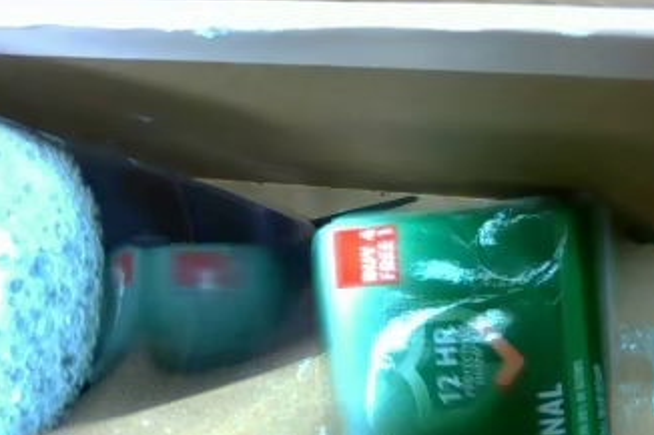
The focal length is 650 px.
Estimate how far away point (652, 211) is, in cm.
14.0
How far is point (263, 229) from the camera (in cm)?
13.9
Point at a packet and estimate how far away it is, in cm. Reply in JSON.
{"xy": [460, 293], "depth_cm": 12.7}
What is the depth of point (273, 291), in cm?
13.5
